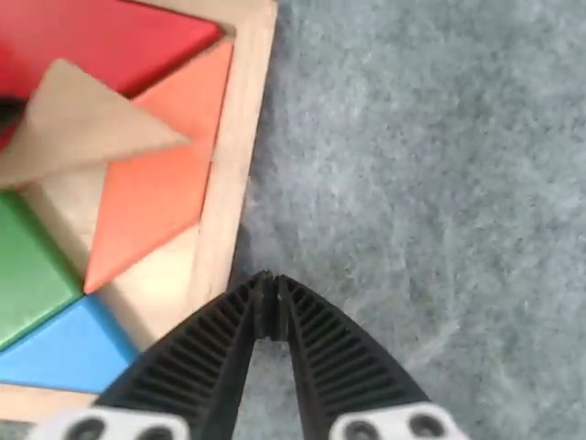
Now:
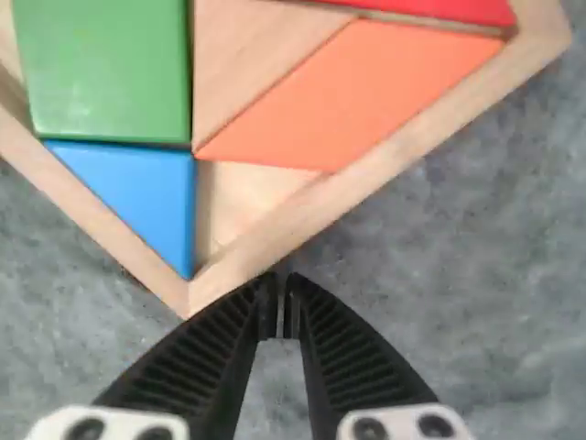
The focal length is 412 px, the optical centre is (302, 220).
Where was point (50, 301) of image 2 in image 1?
out of view
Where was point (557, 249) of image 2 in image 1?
[364, 279]
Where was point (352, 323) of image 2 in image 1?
on the gripper
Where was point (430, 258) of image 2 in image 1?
hidden
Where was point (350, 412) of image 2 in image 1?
on the gripper
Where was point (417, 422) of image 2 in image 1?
on the gripper
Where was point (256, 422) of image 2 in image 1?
out of view
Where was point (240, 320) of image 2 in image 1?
on the gripper
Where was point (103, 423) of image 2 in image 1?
on the gripper
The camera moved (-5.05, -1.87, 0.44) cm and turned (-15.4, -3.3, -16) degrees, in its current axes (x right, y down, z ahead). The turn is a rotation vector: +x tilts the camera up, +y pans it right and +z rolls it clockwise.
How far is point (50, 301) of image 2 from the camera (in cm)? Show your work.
Match in image 1: out of view, so can't triangulate
Depth by eye ≈ 12.1 cm
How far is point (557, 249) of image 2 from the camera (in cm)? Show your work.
Match in image 1: (364, 279)
Lens distortion: small
Without the rotation = (364, 279) rotated by (15.4, 3.3, 16) degrees = (384, 187)
Disparity in x = 384 − 557 = -173 px
Pixels from centre = 384 − 302 = 82 px
Depth = (focal length × move right − pixels from centre × move ahead) ÷ disparity = (412 × (-5.05) − 82 × 0.44) ÷ (-173) = (-2080.6 − 36.08) ÷ (-173) = -2116.68 ÷ (-173) = 12.2 cm
